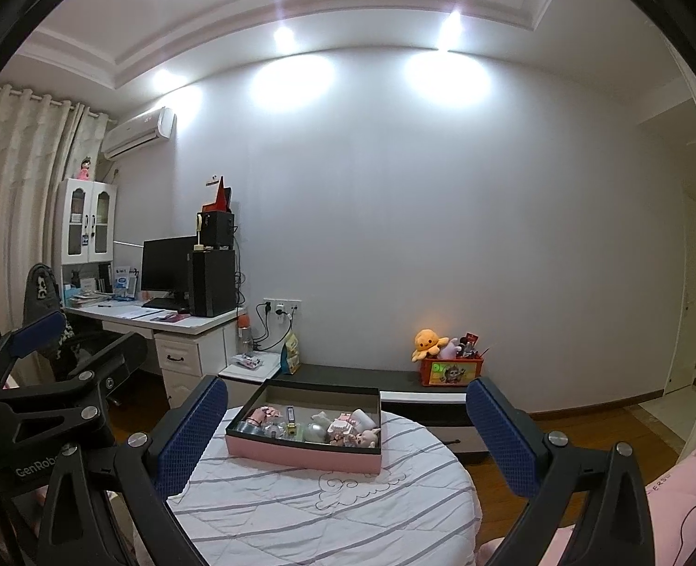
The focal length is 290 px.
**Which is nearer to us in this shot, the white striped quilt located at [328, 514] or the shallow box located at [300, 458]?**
Closer: the white striped quilt

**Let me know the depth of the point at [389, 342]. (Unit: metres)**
It's 1.61m away.

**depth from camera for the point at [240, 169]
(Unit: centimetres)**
The point at [240, 169] sits about 166cm away.

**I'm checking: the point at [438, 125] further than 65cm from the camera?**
yes

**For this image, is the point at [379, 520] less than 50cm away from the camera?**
yes

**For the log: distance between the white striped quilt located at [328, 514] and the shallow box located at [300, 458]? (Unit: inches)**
It comes to 5in.

